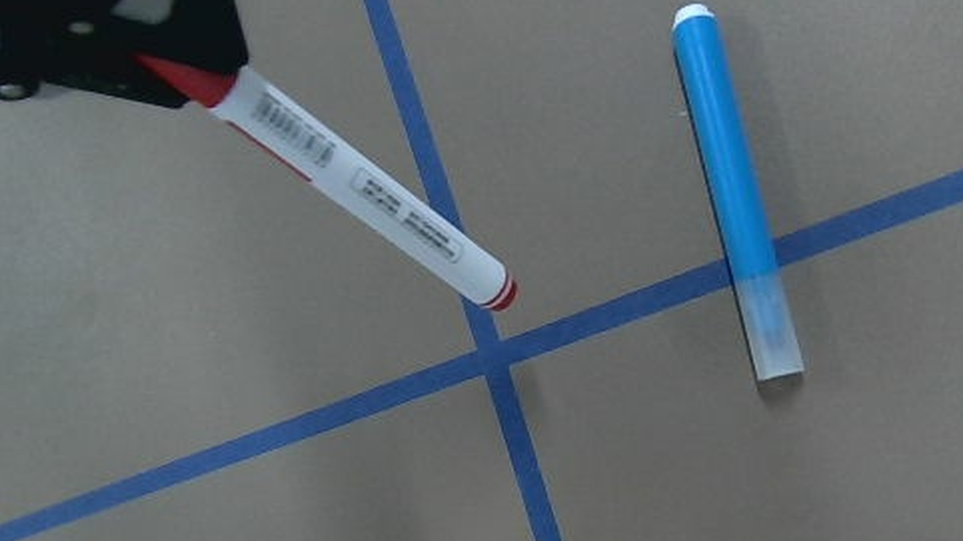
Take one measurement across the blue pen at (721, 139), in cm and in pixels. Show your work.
Actual size ~ 13.1 cm
Edge pixels: (688, 7), (780, 375)
Size in the image = sqrt((780 - 688)**2 + (375 - 7)**2) = 379 px
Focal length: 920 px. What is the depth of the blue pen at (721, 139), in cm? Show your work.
Distance from the camera = focal length * actual size / size in the image = 920 * 13.1 / 379 = 31.8 cm
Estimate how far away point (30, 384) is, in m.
0.431
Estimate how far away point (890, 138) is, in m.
0.307
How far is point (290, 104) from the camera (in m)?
0.223
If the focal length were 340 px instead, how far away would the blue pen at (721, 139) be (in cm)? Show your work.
Distance from the camera = focal length * actual size / size in the image = 340 * 13.1 / 379 = 11.8 cm
